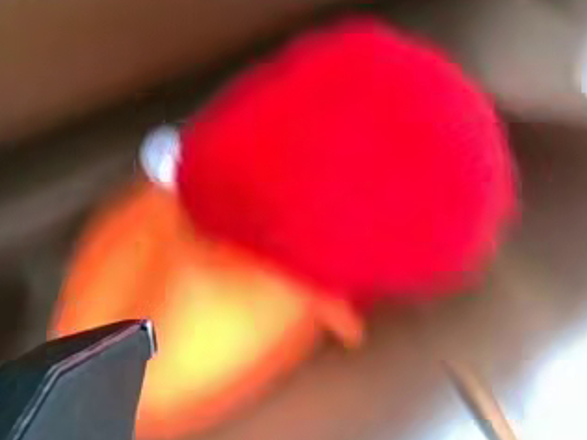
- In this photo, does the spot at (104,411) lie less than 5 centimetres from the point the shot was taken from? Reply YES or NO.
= NO.
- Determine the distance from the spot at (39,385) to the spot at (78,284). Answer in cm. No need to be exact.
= 12
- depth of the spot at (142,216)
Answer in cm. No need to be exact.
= 19
